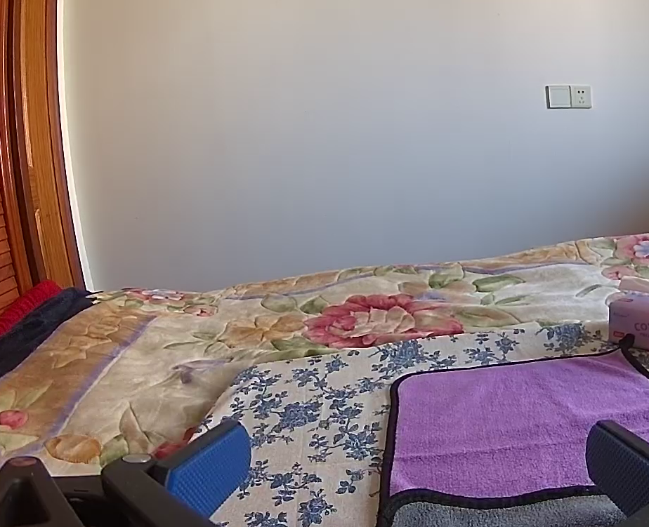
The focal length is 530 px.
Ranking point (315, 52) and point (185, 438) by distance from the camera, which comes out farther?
point (315, 52)
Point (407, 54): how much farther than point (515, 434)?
1317mm
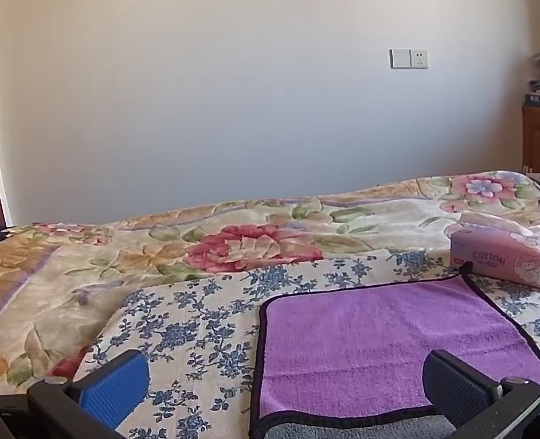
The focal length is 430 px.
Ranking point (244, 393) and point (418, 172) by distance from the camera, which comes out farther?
point (418, 172)
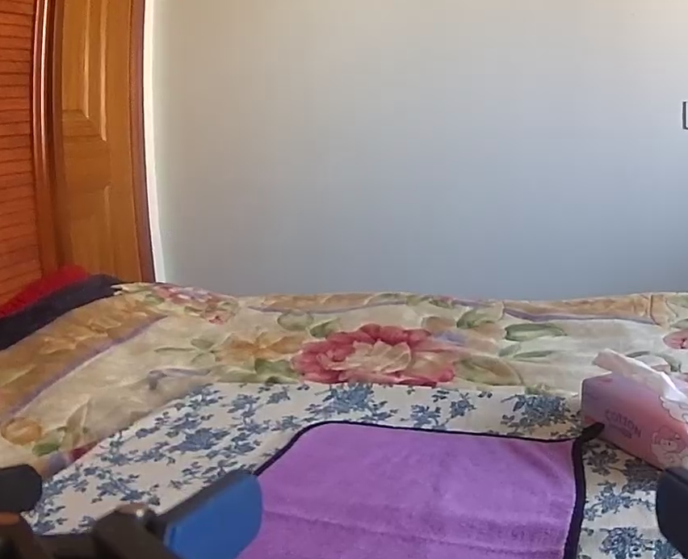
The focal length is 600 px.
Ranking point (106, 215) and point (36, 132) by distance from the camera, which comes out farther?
point (106, 215)
